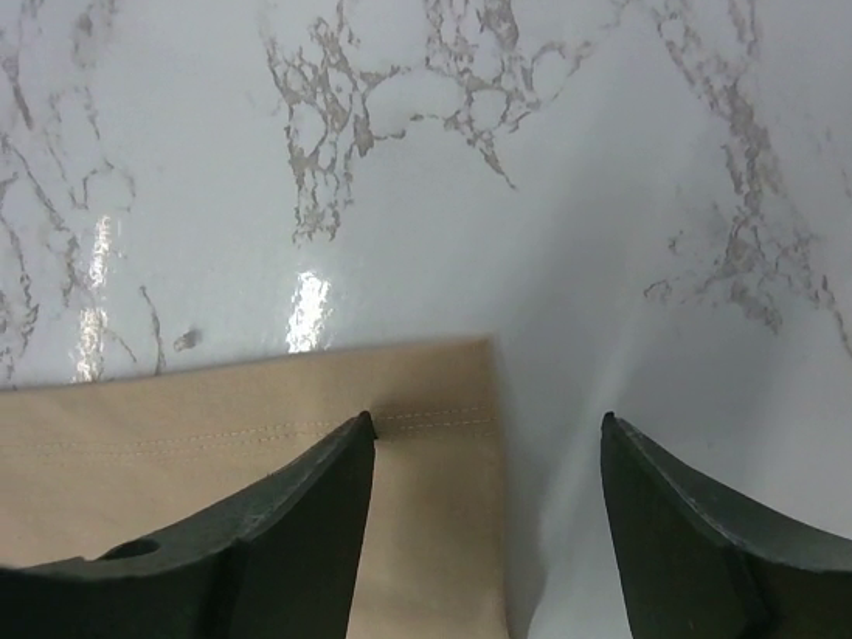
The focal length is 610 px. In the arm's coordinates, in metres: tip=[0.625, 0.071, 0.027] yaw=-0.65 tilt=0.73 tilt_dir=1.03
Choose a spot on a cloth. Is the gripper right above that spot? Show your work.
Cloth: pixel (109, 462)
Going straight down, the gripper lands at: (489, 424)
Offset right in the picture ≈ -0.109 m
Offset up in the picture ≈ -0.015 m
Picture right, in the arm's axes = (cos(yaw), sin(yaw)) = (cos(-0.65), sin(-0.65)) = (0.796, -0.605)
Picture up, in the arm's axes = (-sin(yaw), cos(yaw)) = (0.605, 0.796)
Move = offset right * picture right + offset up * picture up = -0.109 * (0.796, -0.605) + (-0.015) * (0.605, 0.796) = (-0.096, 0.054) m
New position = tip + move = (0.625, 0.071) + (-0.096, 0.054) = (0.529, 0.125) m
Length of the move = sqrt((-0.096)^2 + 0.054^2) = 0.110 m
Lined up (within 0.02 m)? 0.110 >= 0.02, so no
